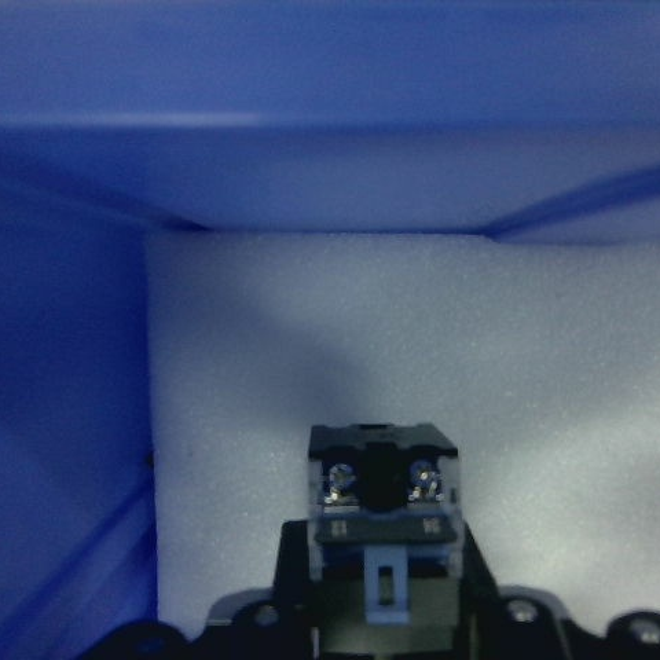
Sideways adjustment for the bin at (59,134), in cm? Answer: left by 3.9 centimeters
